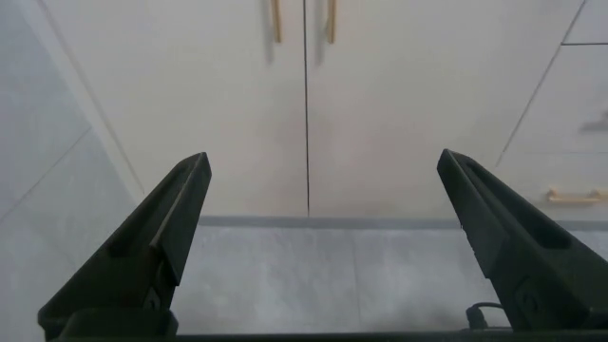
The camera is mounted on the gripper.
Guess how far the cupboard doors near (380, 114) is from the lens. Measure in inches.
The cupboard doors near (380, 114) sits about 24.0 inches away.

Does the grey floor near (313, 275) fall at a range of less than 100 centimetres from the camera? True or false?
True

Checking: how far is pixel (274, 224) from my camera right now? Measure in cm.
Around 94.5 centimetres.

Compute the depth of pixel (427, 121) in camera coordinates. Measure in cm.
Looks like 61.8 centimetres.

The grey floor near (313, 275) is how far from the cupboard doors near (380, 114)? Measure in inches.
It comes to 18.7 inches.

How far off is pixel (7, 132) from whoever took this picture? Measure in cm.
About 45.6 centimetres.

